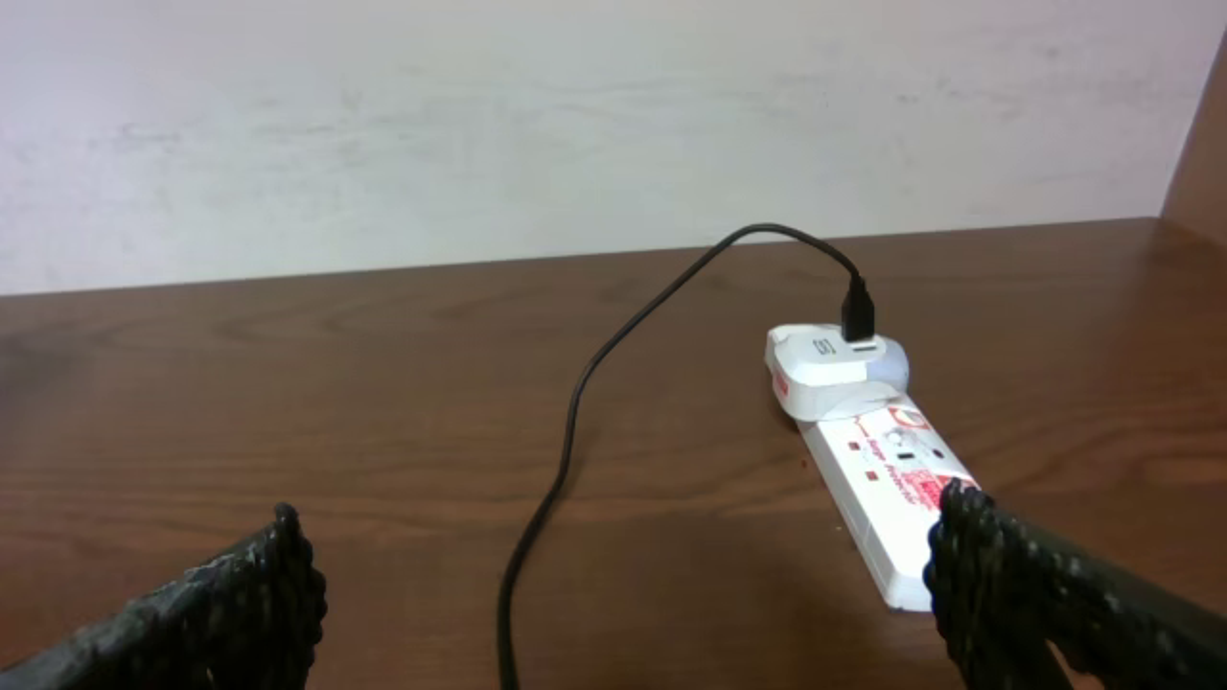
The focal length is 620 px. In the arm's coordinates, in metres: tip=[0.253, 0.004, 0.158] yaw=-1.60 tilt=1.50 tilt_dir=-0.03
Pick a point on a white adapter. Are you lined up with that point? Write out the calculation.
White adapter: pixel (888, 462)
Spot straight below the gripper: below the image
Gap right in the image ≈ 0.128 m
Gap up in the image ≈ 0.170 m
Image right, in the arm's axes = (cos(yaw), sin(yaw)) = (cos(-1.60), sin(-1.60)) = (-0.029, -1.000)
Image up, in the arm's axes = (-sin(yaw), cos(yaw)) = (1.000, -0.029)
Move = gap right × image right + gap up × image up = 0.128 × (-0.029, -1.000) + 0.170 × (1.000, -0.029) = (0.166, -0.133) m
New position = tip + move = (0.253, 0.004) + (0.166, -0.133) = (0.419, -0.129) m
Distance to move = √(0.166² + (-0.133)²) = 0.213 m
Lined up (within 0.02 m)? 0.213 ≥ 0.02, so no
